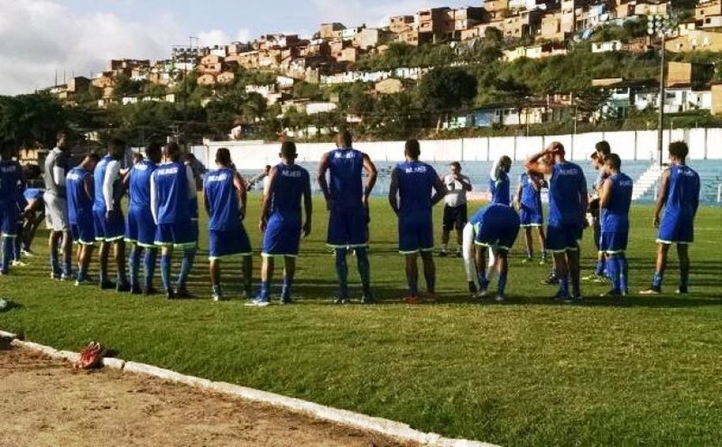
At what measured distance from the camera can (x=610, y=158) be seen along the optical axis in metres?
13.4

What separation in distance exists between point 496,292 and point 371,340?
12.6 ft

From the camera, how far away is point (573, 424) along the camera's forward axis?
22.1ft

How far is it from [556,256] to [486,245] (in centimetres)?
97

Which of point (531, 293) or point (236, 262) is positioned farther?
point (236, 262)

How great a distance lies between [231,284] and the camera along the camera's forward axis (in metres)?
15.0

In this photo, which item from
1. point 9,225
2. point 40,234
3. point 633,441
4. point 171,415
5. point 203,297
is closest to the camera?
point 633,441

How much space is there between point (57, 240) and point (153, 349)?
6.62 metres

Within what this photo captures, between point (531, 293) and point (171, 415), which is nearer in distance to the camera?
point (171, 415)

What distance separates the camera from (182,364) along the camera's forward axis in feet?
30.9

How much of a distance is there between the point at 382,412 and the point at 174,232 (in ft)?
19.7

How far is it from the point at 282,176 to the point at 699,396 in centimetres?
608

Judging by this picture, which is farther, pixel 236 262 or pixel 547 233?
pixel 236 262

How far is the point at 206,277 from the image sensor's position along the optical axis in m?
16.2

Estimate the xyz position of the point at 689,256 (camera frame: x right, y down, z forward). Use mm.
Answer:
(7456, 750, 20125)

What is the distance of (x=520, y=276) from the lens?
16078 millimetres

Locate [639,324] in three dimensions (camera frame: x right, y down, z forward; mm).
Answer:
(3175, 1153, 10133)

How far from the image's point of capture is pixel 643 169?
186 feet

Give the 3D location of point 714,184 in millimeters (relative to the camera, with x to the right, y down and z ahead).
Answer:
(20363, -2252, 51094)

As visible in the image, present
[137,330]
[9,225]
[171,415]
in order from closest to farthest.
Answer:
[171,415]
[137,330]
[9,225]

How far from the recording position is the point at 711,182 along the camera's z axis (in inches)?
2021

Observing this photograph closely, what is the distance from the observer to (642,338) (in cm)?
934

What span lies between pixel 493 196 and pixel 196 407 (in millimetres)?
10072
